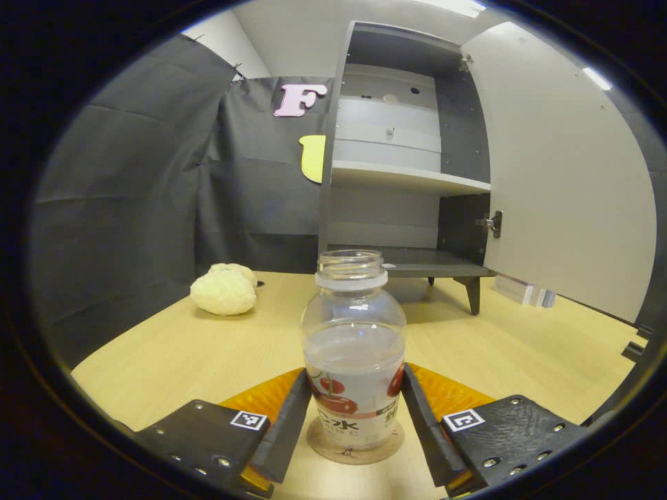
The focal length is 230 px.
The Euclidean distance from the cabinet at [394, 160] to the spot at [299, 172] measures 47.1 centimetres.
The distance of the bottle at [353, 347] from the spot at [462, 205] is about 53.1 centimetres.
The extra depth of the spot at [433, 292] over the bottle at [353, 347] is 50.0 centimetres.
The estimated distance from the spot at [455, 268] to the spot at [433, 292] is 24.5 centimetres.
